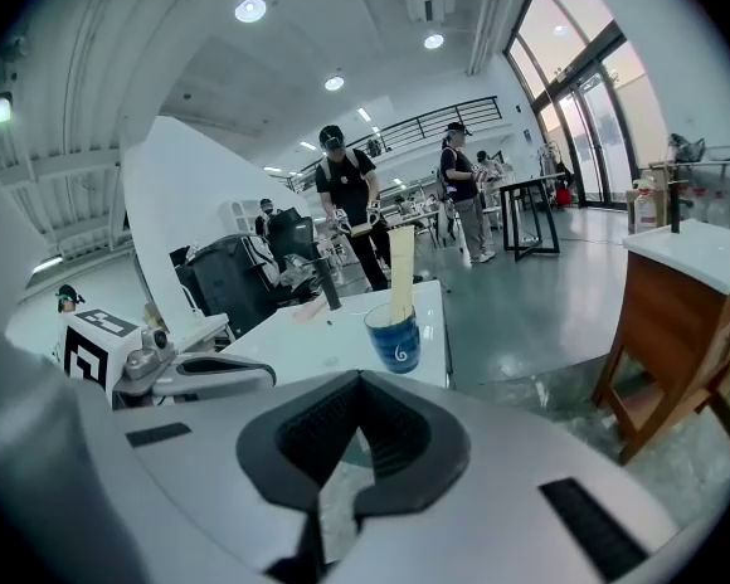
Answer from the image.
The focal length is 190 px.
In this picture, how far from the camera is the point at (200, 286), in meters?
1.5

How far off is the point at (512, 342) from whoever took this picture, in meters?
0.8

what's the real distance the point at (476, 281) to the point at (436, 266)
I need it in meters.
0.8

